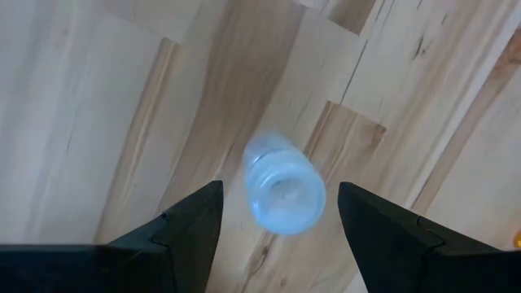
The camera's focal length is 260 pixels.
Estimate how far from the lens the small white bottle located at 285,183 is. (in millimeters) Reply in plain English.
The small white bottle located at 285,183 sits 109 millimeters from the camera.

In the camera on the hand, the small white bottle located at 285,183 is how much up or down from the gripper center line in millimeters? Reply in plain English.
For the arm to point straight at the small white bottle located at 285,183, its up/down shift in the gripper's own frame is 5 millimeters up.

